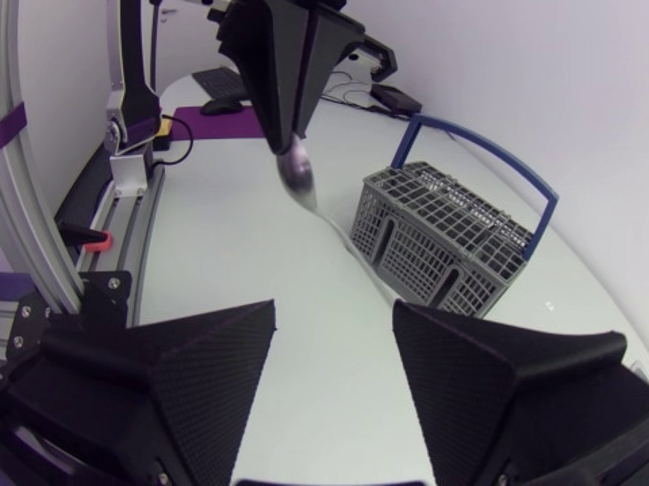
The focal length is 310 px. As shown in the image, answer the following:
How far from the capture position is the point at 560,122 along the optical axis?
22.74 inches

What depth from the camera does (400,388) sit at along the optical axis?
11.84 inches

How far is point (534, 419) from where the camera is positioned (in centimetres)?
3.7

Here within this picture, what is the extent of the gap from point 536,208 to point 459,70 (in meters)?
0.574

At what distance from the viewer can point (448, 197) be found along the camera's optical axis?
1.252ft

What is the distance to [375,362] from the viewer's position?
12.69 inches

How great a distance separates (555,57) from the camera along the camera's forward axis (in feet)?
1.744

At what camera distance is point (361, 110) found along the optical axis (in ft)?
3.339

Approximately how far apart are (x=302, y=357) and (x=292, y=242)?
183 mm

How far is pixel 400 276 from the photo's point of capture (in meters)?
0.389

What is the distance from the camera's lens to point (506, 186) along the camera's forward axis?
2.512ft

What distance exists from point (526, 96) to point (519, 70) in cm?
8.7

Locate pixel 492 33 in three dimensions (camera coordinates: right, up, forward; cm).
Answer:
(54.0, 67.6, 71.0)

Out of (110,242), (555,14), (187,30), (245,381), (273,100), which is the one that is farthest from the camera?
(187,30)

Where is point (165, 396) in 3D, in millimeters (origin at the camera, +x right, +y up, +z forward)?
(-30, -29, 47)

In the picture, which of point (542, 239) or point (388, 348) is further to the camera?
point (542, 239)

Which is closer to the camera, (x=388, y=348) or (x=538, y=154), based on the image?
(x=388, y=348)

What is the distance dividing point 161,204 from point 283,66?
42.1 cm

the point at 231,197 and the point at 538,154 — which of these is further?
the point at 538,154

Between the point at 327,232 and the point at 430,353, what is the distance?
39.7 cm

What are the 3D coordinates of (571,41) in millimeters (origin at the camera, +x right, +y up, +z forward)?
(634, 515, 464)

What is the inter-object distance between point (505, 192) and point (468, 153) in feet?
0.779

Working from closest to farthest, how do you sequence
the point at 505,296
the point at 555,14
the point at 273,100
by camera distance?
the point at 273,100
the point at 505,296
the point at 555,14
